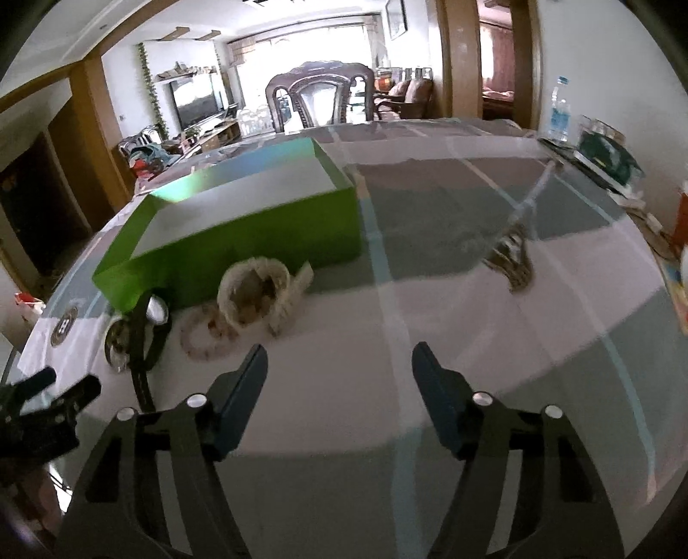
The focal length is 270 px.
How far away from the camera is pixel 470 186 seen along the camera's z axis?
33.8cm

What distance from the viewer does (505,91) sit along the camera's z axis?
3650 millimetres

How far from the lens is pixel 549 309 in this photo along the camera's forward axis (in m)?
0.178

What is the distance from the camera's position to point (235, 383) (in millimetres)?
80

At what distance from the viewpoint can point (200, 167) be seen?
0.597 m

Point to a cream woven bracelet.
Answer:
(254, 293)

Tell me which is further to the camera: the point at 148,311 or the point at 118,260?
the point at 118,260

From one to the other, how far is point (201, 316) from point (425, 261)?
22.0 centimetres

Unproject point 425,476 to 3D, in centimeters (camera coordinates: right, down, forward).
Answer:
(4.9, 11.4, 11.6)

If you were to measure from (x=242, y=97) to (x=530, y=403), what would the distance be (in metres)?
6.373

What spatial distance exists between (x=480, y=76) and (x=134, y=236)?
244.6 cm

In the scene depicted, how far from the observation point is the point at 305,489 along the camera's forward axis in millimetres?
119

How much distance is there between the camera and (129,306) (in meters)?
0.214

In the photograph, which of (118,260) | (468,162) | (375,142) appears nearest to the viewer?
(118,260)

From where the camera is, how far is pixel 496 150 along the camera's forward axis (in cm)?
43.7

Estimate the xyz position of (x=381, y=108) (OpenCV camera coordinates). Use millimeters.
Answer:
(420, -1749, 2285)

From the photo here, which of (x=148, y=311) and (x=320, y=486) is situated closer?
(x=320, y=486)

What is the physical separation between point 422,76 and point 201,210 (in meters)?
2.928
